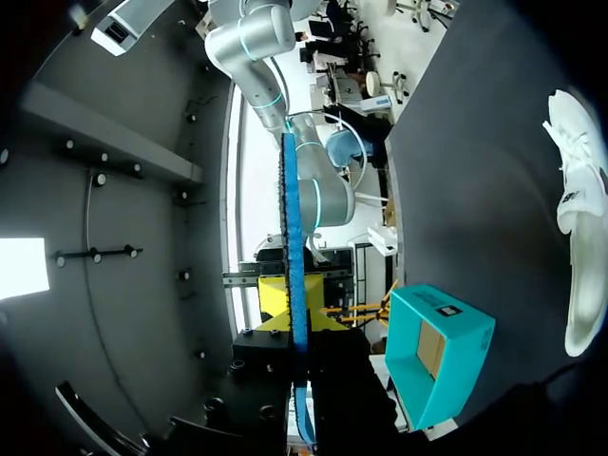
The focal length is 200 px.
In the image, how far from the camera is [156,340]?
185.6 cm

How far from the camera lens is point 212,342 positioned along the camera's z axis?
2.94 m

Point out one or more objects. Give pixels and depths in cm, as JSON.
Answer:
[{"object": "blue strip", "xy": [294, 276], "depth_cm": 7.8}]

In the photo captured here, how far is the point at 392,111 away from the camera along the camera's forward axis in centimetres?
220.7

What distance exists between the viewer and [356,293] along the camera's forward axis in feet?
8.43

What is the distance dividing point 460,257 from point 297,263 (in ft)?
1.69

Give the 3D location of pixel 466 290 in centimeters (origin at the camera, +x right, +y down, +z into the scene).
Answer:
(40.2, 14.0, 35.2)

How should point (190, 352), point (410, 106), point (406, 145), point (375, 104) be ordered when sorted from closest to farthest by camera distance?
point (410, 106), point (406, 145), point (375, 104), point (190, 352)

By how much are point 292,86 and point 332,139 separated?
2223mm

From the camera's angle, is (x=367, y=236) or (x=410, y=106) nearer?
(x=410, y=106)

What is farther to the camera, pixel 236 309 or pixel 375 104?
pixel 236 309

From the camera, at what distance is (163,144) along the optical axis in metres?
2.27

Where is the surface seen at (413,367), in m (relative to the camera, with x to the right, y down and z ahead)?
(0.390, 0.470, 0.505)

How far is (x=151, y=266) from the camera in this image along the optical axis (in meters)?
2.08

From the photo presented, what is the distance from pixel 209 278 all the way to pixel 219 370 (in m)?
1.86

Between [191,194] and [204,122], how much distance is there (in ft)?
4.64

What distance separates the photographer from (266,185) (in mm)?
3232

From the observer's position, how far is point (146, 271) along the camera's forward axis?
197.1 centimetres
